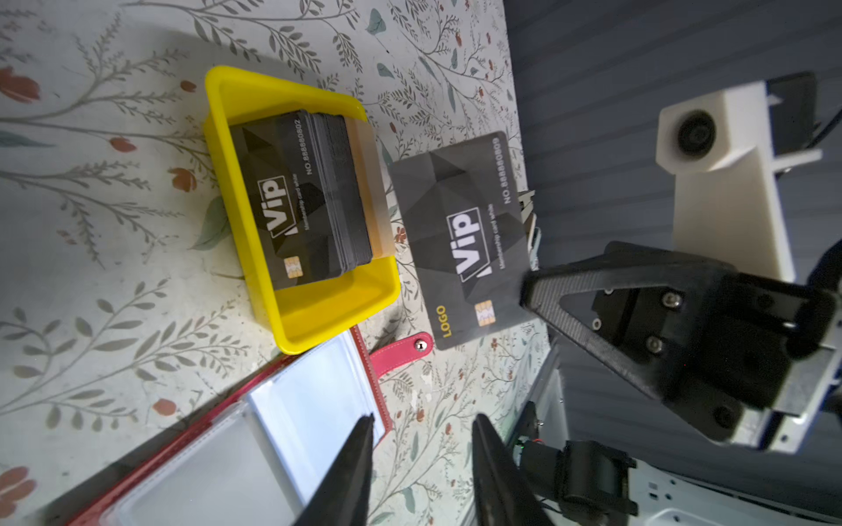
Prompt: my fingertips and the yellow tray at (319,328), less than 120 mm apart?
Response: Yes

